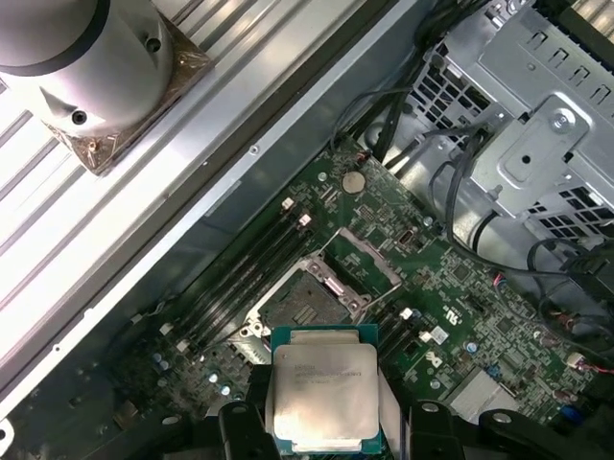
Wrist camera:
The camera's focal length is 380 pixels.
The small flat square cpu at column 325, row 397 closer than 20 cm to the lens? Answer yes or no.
yes
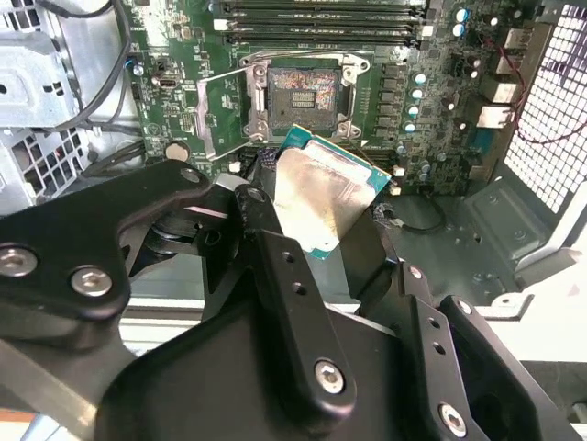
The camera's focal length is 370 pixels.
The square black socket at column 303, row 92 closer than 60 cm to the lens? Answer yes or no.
yes
